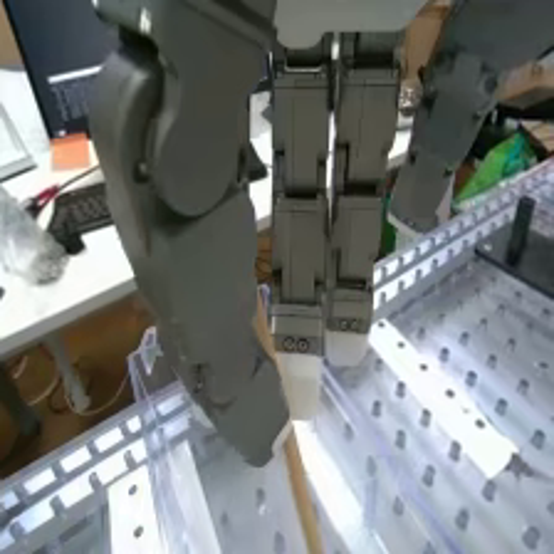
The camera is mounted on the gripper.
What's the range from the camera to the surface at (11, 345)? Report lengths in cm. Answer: About 47.4 centimeters.
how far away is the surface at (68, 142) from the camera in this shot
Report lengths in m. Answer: About 0.760 meters.
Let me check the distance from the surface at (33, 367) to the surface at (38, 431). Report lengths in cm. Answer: About 33.8 centimeters.
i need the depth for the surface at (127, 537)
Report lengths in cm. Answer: About 21.6 centimeters.
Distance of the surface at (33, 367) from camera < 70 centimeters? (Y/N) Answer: N.
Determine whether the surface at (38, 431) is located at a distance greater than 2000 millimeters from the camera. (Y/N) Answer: N.
